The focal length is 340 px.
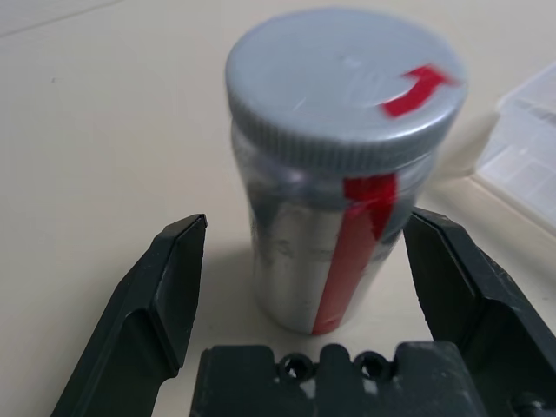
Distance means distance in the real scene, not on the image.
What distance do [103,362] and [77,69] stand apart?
0.918 feet

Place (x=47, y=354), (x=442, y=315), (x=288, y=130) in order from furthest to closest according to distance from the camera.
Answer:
(x=47, y=354) > (x=442, y=315) > (x=288, y=130)

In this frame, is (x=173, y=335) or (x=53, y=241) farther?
(x=53, y=241)

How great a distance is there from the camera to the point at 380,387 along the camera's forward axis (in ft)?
0.192

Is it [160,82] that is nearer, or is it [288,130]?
[288,130]

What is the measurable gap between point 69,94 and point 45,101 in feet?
0.056

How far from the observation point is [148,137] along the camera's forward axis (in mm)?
228

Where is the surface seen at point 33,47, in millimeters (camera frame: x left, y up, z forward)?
(208, 138, 288)

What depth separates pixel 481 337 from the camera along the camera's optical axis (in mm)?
81

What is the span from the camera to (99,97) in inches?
9.90

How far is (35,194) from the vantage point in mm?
199

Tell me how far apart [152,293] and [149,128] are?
182mm

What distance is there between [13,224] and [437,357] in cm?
21.5

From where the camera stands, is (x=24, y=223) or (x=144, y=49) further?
(x=144, y=49)

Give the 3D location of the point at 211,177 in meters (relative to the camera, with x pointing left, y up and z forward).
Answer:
(0.041, 0.020, 0.209)

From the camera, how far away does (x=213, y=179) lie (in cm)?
20.9

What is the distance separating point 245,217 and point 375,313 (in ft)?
0.277

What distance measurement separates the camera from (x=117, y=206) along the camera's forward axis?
0.195m

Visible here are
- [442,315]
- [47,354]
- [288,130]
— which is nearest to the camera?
[288,130]

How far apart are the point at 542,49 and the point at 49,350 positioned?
1.413ft

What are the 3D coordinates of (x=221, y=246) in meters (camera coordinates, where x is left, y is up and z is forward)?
(0.031, -0.019, 0.182)

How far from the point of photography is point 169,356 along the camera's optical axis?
85 mm

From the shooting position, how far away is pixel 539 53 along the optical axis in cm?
30.5
